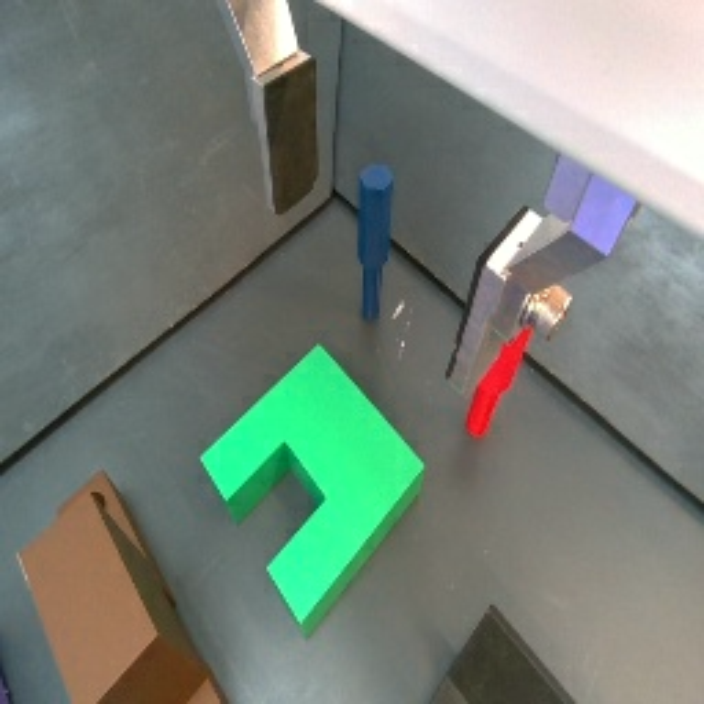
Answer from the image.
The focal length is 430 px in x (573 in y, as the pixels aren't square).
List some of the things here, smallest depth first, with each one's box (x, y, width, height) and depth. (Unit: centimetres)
1. purple object: [544, 157, 94, 99]; 8.9 cm
2. brown block: [19, 473, 207, 231]; 16.1 cm
3. red peg: [465, 327, 69, 110]; 25.3 cm
4. green U-shaped block: [204, 346, 220, 289]; 26.2 cm
5. blue cylindrical peg: [358, 165, 35, 154]; 28.1 cm

